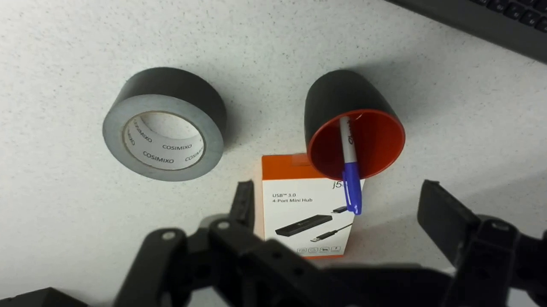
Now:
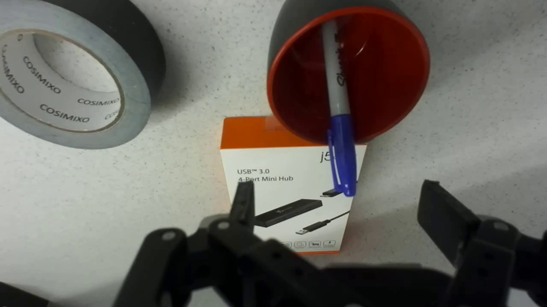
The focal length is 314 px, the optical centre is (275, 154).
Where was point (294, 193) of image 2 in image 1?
[312, 211]
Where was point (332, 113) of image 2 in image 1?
[345, 161]
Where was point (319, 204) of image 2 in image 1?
[330, 218]
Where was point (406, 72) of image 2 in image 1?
[391, 136]
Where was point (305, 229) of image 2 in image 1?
[318, 238]
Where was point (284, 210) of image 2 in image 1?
[303, 223]
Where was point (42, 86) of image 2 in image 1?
[142, 138]
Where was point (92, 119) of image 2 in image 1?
[176, 160]
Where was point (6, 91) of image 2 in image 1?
[127, 145]
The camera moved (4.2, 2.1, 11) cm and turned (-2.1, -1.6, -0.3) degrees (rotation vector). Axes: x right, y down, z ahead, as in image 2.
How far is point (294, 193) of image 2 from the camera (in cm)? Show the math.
In image 1: (312, 211)
Lens distortion: small
Corrected for the turn = (312, 211) rotated by (2.1, 1.6, 0.3) degrees = (320, 200)
Disparity in x = 320 - 294 = 26 px
Pixels from centre = 320 - 275 = 45 px
Depth = (focal length * move right - pixels from centre * move ahead) / disparity = (314 * 4.2 - 45 * 11) / 26 = (1318.8 - 495) / 26 = 823.8 / 26 = 31.7 cm
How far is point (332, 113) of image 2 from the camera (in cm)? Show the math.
In image 1: (345, 161)
Lens distortion: small
Corrected for the turn = (345, 161) rotated by (2.1, 1.6, 0.3) degrees = (354, 150)
Disparity in y = 150 - 113 = 37 px
Pixels from centre = 150 - 154 = -4 px
Depth = (focal length * move down - pixels from centre * move ahead) / disparity = (314 * 2.1 - (-4) * 11) / 37 = (659.4 - (-44)) / 37 = 703.4 / 37 = 19.0 cm
